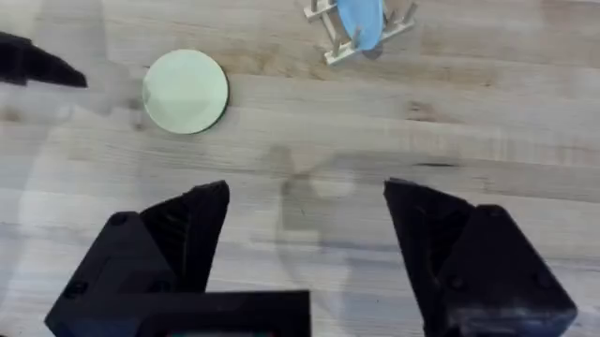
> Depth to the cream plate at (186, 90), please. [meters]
I'd estimate 0.468 m.
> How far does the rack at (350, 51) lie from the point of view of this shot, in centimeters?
45.2 cm.
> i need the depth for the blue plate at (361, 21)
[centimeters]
Estimated at 41.3 cm.
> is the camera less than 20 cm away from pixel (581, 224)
nope
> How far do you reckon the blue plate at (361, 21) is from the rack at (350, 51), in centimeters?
It comes to 4.5 cm.
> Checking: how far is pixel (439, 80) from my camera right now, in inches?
Roughly 18.4 in.
